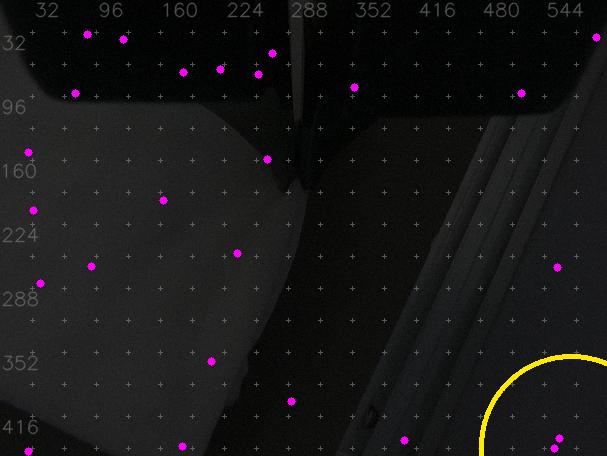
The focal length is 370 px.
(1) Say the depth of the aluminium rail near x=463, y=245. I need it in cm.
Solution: It's 16.5 cm away.
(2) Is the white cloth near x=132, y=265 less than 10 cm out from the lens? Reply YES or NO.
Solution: NO
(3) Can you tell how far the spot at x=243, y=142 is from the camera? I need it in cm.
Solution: Around 15.3 cm.
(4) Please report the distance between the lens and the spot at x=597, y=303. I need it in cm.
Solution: Estimated at 15.8 cm.
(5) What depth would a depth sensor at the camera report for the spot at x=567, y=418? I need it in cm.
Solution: About 14.7 cm.
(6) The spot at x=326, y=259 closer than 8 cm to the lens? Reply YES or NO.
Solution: NO
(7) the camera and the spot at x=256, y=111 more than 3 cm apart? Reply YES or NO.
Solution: YES
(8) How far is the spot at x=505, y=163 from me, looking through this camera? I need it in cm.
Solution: I'd say 17.3 cm.
